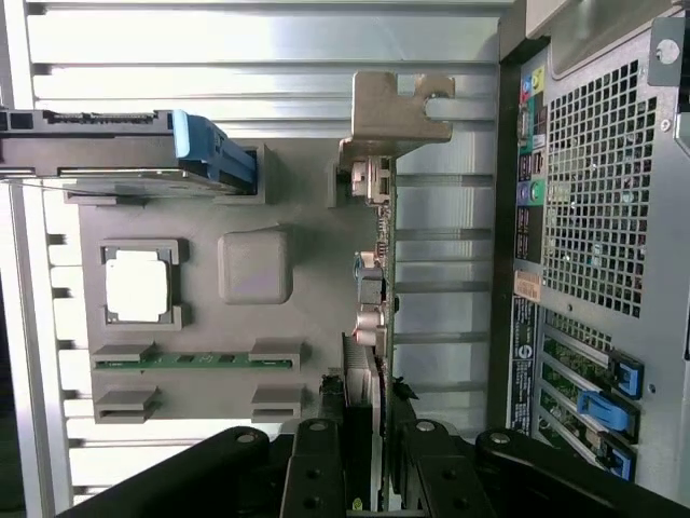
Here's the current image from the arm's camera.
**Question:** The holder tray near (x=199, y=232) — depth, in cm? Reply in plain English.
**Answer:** It's roughly 30.4 centimeters from the lens.

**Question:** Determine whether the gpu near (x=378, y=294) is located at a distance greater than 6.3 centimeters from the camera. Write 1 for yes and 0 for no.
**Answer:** 1

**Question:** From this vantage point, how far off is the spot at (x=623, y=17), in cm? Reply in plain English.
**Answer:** It's about 18.5 centimeters away.

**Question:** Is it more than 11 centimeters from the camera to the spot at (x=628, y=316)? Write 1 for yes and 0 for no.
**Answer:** 1

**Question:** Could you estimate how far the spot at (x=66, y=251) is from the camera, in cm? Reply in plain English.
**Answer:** Its depth is about 31.1 centimeters.

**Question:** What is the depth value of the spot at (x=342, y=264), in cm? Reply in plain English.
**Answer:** The camera is 31.2 centimeters from the spot at (x=342, y=264).

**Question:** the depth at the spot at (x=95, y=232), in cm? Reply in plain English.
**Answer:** It's 30.1 centimeters away.

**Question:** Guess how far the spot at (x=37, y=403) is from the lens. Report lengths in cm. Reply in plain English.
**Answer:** Somewhere near 32.4 centimeters.

